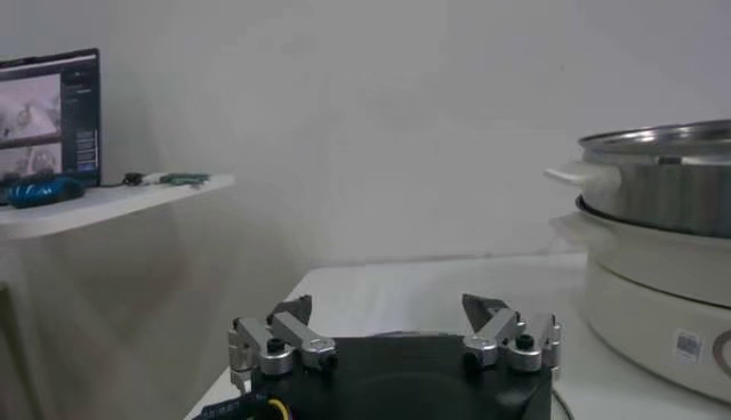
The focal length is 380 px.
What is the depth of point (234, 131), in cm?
74.4
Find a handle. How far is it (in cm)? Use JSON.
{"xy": [587, 175], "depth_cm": 35.0}
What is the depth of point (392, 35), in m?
0.66
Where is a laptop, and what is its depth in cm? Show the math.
Pixel: (49, 85)
Edge pixels: (50, 56), (50, 170)
Apparent span = 170 − 56 = 114 px
Real span ≈ 21.1 cm
Depth = focal length × real span / apparent span = 380 × 21.1 / 114 = 70.3 cm
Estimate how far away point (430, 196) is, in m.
0.71
